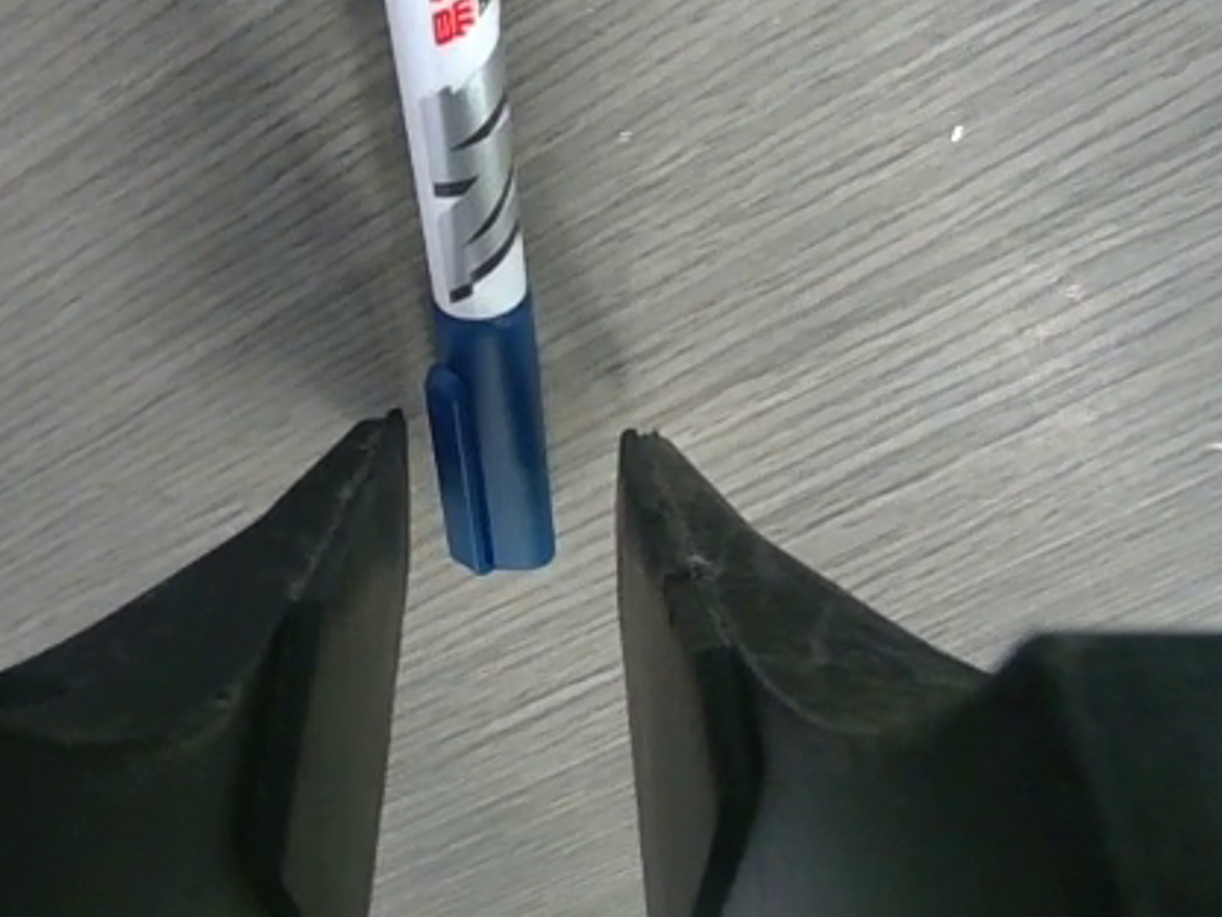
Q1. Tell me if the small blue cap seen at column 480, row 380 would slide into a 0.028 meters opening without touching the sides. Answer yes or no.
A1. Yes

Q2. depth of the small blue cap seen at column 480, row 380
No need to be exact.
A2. 14 centimeters

